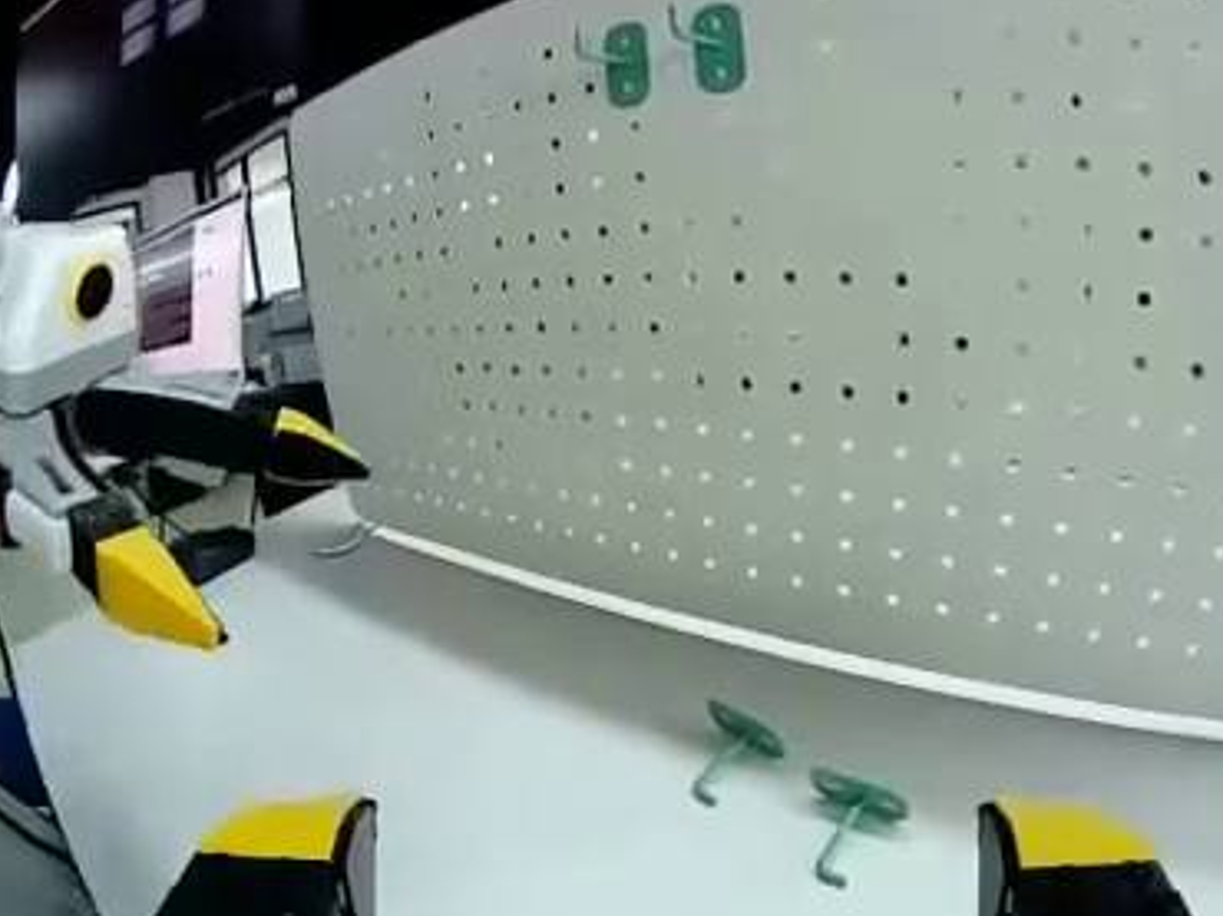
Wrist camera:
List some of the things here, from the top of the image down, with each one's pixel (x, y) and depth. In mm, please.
- green hook: [715, 34]; 273 mm
- green hook: [623, 54]; 300 mm
- computer monitor: [190, 276]; 742 mm
- green hook: [742, 732]; 313 mm
- green hook: [857, 801]; 261 mm

